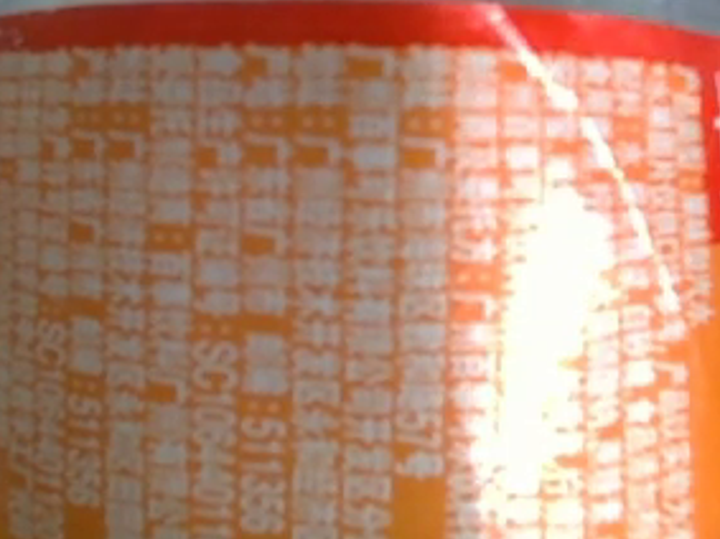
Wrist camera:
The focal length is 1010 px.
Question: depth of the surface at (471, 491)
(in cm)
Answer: The camera is 5.0 centimetres from the surface at (471, 491).

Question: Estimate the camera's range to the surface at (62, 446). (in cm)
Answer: The depth is 5.4 centimetres.

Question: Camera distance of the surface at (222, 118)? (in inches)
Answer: Depth: 1.9 inches.

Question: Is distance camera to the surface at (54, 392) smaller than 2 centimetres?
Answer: No.

